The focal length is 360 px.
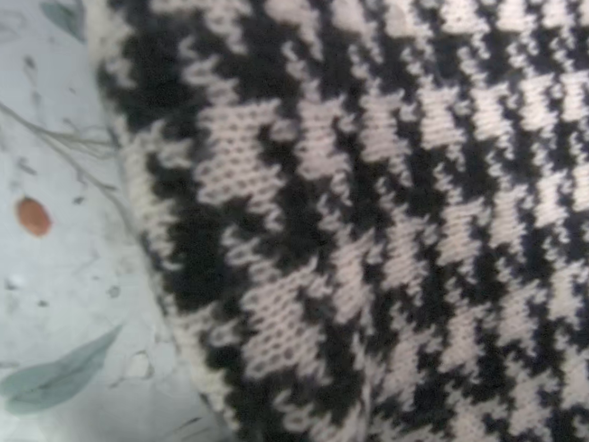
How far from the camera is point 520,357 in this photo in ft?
0.401

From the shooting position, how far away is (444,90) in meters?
0.116

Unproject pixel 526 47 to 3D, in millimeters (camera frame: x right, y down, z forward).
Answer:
(87, -60, 131)

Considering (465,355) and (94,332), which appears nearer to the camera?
(94,332)

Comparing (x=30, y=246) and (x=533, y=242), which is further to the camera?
(x=533, y=242)

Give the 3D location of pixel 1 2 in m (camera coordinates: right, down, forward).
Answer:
(-0.064, -0.044, 0.086)

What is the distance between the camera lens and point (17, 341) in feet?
0.267

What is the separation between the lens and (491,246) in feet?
0.394

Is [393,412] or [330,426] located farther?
[393,412]

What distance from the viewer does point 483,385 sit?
11.5cm

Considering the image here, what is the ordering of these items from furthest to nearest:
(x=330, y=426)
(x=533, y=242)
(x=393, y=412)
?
1. (x=533, y=242)
2. (x=393, y=412)
3. (x=330, y=426)

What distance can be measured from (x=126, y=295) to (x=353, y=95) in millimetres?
78

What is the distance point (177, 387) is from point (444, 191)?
96mm

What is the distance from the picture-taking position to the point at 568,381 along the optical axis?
13.1 cm

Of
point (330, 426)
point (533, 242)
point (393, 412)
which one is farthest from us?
point (533, 242)

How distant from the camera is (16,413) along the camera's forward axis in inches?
3.15

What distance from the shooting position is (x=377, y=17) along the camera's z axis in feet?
0.352

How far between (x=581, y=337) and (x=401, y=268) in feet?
0.310

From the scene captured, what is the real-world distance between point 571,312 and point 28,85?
0.190 m

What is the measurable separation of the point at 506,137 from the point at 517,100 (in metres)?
0.015

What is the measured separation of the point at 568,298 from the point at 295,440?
12.8 centimetres

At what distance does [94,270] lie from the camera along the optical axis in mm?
87

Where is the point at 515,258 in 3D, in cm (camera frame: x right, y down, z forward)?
(8.2, 1.3, 12.4)
